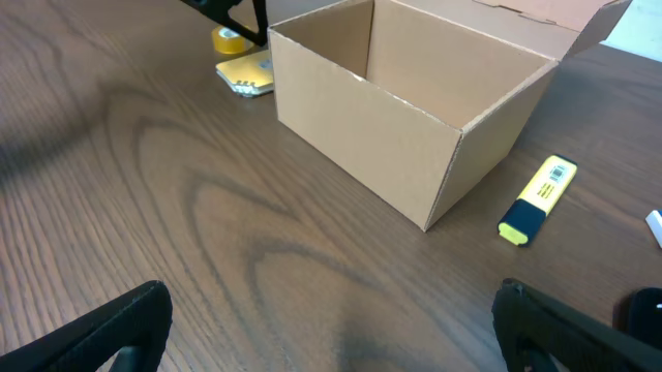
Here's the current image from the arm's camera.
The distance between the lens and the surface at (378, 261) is 25 cm.
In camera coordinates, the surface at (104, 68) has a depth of 43 cm.
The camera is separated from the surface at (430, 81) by 34 cm.
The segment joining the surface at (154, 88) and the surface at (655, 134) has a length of 56 cm.
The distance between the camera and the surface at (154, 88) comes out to 40 cm.
